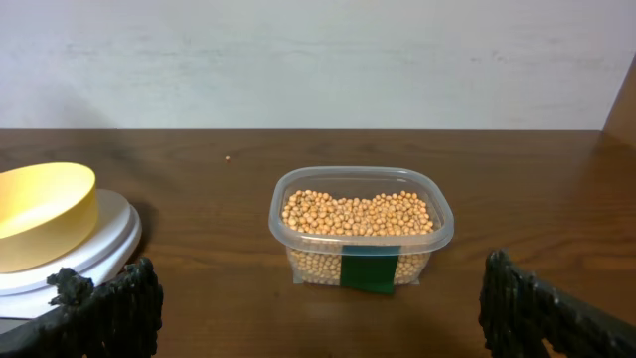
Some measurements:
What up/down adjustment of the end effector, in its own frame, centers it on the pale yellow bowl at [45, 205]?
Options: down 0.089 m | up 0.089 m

down 0.089 m

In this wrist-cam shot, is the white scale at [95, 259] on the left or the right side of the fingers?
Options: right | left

left

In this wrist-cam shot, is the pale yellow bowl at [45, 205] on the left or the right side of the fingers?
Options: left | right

left

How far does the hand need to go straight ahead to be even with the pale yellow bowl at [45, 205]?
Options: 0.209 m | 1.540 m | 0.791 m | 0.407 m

0.209 m

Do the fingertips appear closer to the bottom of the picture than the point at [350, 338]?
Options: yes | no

no

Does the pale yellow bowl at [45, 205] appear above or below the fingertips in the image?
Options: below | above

above

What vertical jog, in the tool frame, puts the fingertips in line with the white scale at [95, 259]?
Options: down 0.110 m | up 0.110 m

down 0.110 m

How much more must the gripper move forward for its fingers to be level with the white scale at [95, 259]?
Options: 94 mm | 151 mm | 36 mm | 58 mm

151 mm

